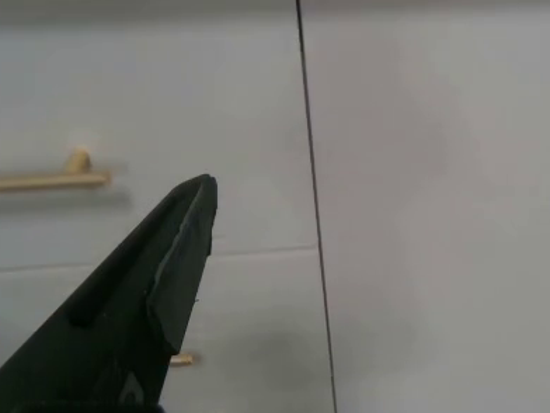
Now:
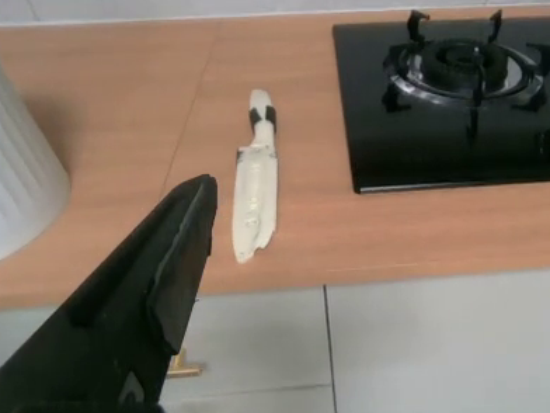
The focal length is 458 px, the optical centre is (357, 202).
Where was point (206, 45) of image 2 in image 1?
out of view
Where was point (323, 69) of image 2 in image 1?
out of view
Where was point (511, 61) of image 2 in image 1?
out of view
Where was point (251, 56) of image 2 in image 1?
out of view
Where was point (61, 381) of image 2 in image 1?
on the gripper
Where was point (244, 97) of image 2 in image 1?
out of view
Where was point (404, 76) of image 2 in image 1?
out of view
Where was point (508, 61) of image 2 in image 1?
out of view
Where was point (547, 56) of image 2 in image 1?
out of view
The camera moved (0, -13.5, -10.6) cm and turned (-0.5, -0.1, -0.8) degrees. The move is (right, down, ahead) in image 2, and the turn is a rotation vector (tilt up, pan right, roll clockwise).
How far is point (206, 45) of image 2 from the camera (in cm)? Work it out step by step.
Same point in image 1: out of view, so can't triangulate
Estimated depth ~ 62.9 cm
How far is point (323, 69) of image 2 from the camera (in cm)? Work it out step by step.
Same point in image 1: out of view, so can't triangulate
Estimated depth ~ 57.8 cm
